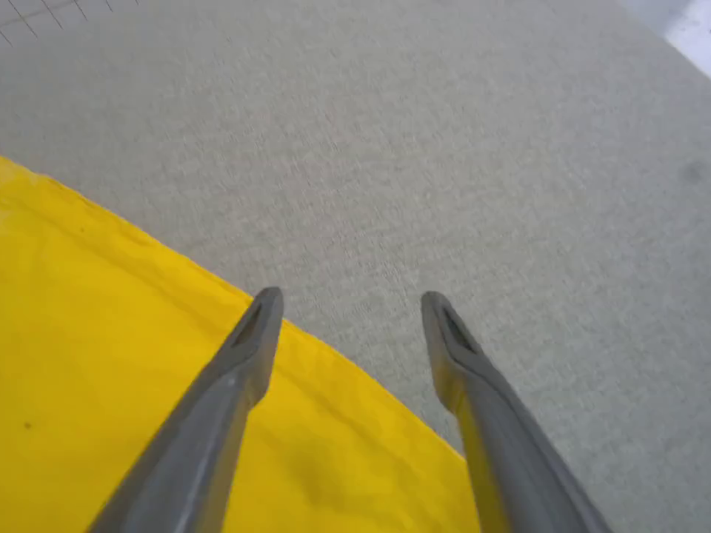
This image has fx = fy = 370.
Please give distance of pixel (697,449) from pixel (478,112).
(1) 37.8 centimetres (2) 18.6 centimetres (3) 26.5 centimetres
(2) 18.6 centimetres
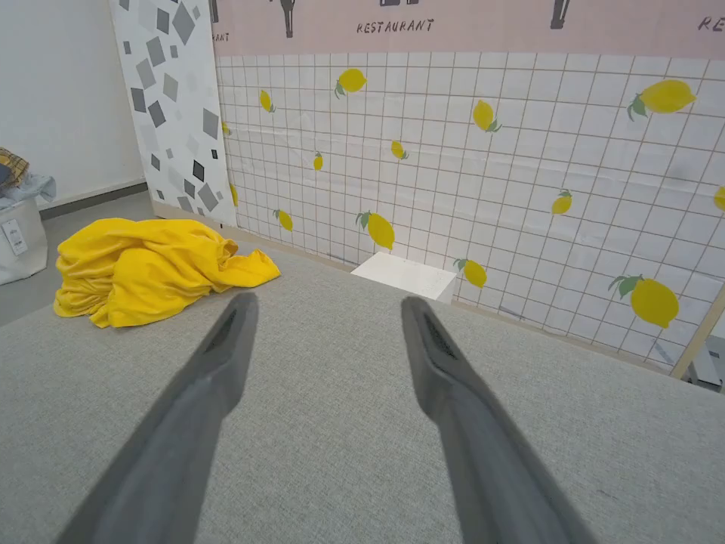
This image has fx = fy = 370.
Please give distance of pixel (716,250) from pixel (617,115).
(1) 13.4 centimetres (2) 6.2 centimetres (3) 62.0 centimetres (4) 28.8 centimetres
(4) 28.8 centimetres
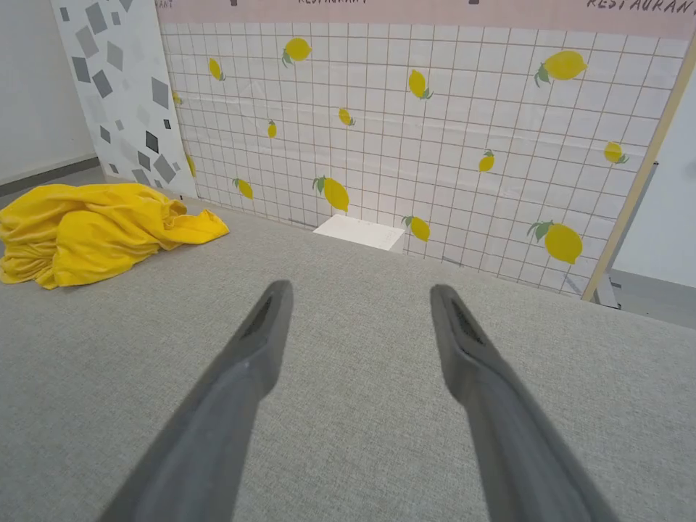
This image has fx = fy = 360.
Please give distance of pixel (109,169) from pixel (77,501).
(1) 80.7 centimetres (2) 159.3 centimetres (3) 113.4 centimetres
(2) 159.3 centimetres
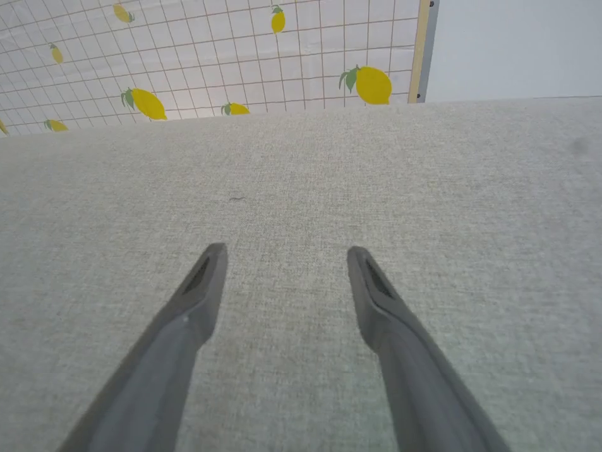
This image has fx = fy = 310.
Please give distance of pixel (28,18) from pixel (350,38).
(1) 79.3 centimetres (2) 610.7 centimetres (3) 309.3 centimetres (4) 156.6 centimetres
(1) 79.3 centimetres
